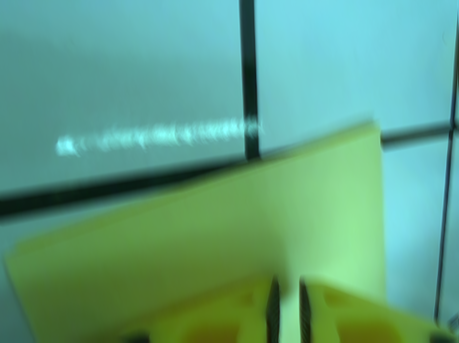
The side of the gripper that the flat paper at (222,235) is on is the left.
